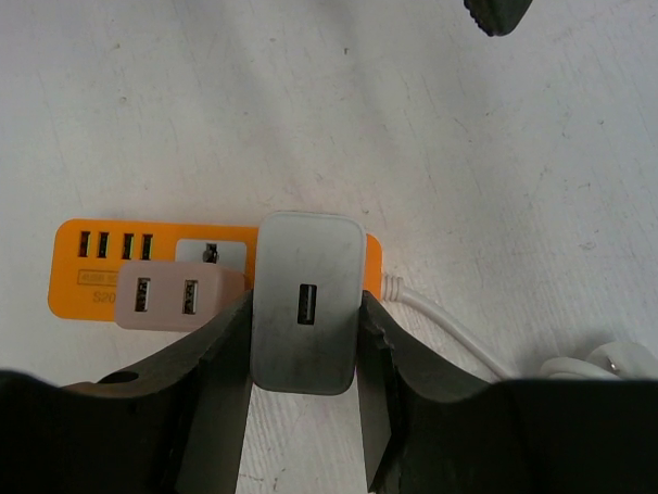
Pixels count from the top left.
> I want to know how far the white plug at (306,304) is from point (177,142).
162 mm
> So how far is point (149,318) from the orange power strip at (86,295)?
69 mm
> Depth of the orange power strip at (86,295) from the viewer?
199 mm
> Range to the beige adapter at (173,293)?
153 mm
> Range to the white plug at (306,304)?
123 mm
> Point (239,72) is further than point (124,327) by how much?
93 mm
